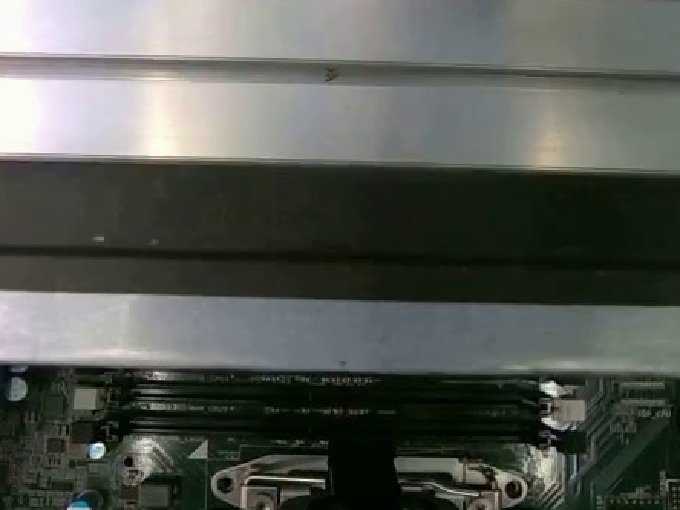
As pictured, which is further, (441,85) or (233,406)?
(441,85)

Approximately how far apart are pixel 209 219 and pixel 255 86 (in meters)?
0.194

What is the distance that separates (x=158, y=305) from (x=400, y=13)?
213 millimetres

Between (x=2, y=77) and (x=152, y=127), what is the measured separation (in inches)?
2.45

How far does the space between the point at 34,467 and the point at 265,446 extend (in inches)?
2.98

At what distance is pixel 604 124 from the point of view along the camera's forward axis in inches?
9.47

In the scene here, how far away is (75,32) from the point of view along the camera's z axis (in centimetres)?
23.1

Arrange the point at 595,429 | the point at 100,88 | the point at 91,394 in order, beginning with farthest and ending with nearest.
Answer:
the point at 100,88 > the point at 595,429 > the point at 91,394

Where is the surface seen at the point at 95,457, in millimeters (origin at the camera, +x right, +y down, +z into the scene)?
(-77, 63, 190)

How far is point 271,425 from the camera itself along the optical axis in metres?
0.199

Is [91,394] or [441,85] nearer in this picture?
[91,394]

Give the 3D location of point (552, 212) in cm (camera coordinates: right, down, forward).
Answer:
(1.9, -0.4, 5.6)

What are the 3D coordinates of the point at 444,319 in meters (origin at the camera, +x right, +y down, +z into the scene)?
(0.009, 0.006, 0.056)

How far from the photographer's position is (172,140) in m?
0.234

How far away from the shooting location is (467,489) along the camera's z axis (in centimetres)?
19.8

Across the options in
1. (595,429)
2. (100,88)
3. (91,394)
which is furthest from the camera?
(100,88)

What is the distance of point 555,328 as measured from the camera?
0.056 metres

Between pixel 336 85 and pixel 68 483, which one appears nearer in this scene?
pixel 68 483

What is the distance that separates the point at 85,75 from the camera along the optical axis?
23.2 cm

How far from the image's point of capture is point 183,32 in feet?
0.766

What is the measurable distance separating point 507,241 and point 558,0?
0.730 feet

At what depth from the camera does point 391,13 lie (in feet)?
0.780

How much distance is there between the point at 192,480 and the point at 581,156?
186 millimetres
